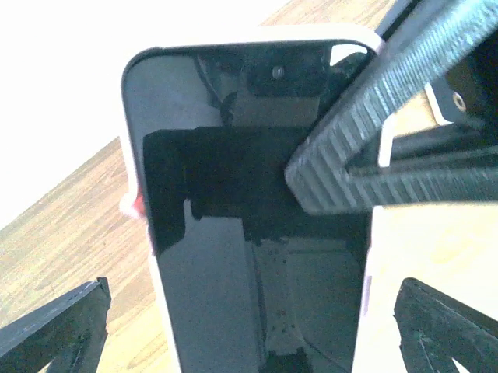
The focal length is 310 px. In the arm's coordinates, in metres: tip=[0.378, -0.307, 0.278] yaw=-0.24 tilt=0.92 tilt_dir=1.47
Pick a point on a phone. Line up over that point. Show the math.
Phone: pixel (217, 303)
Spot straight below the gripper: (253, 300)
Gap right in the image: about -0.013 m
Gap up in the image: about 0.000 m
Image right, in the arm's axes = (cos(yaw), sin(yaw)) = (cos(-0.24), sin(-0.24)) = (0.971, -0.238)
Image up, in the arm's axes = (-sin(yaw), cos(yaw)) = (0.238, 0.971)
Move = gap right * image right + gap up * image up = -0.013 * (0.971, -0.238) + 0.000 * (0.238, 0.971) = (-0.013, 0.003) m
New position = tip + move = (0.378, -0.307) + (-0.013, 0.003) = (0.365, -0.304) m
Distance to move = sqrt((-0.013)^2 + 0.003^2) = 0.013 m
Lined up to begin with (within 0.02 m)? 0.013 < 0.02, so yes
